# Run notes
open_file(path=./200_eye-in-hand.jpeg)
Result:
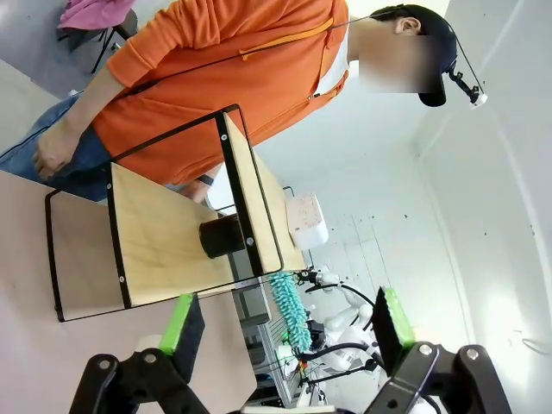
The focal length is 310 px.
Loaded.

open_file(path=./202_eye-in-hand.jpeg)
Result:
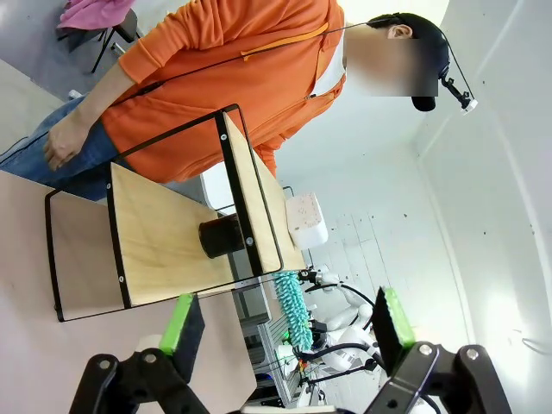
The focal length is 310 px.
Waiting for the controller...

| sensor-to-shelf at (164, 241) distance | 0.49 meters. |
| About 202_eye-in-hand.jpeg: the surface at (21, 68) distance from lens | 1.33 meters. |
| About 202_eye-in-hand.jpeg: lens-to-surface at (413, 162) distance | 3.73 meters. |
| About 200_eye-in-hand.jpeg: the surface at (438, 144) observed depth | 2.97 meters. |
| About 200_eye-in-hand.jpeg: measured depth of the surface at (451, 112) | 2.45 meters. |
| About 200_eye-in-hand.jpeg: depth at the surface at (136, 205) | 0.43 meters. |
